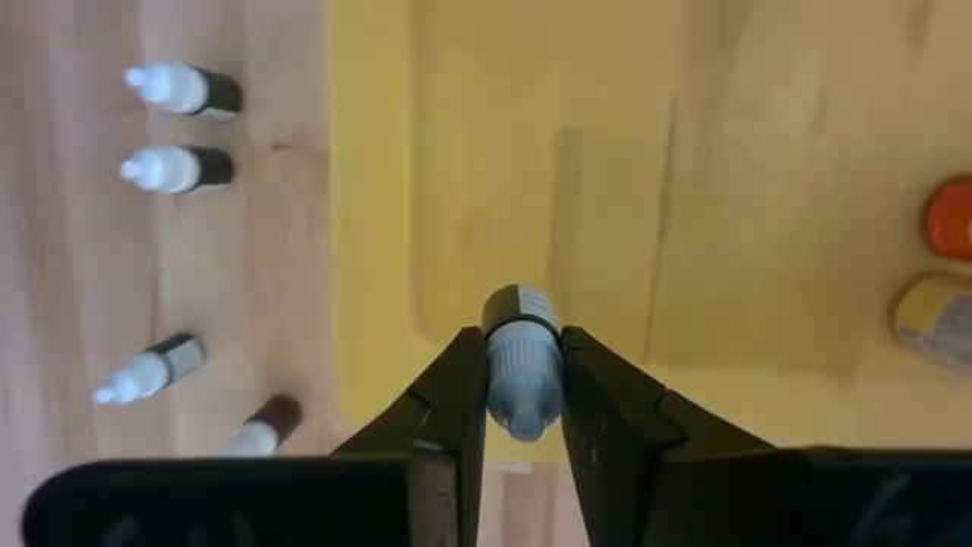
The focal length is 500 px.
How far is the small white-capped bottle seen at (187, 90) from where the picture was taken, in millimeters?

roughly 179 mm

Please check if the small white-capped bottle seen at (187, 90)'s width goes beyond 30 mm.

no

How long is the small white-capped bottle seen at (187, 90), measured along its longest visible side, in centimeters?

roughly 4.5 cm

